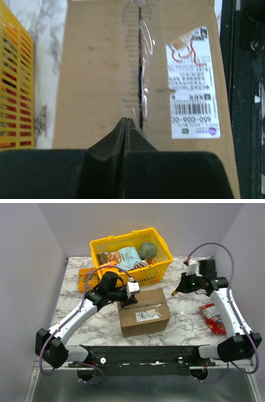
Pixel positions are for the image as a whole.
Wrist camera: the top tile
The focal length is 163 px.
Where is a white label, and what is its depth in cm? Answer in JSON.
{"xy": [192, 83], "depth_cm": 17.6}
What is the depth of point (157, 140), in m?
0.164
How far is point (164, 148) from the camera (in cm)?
16.2
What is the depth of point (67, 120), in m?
0.172
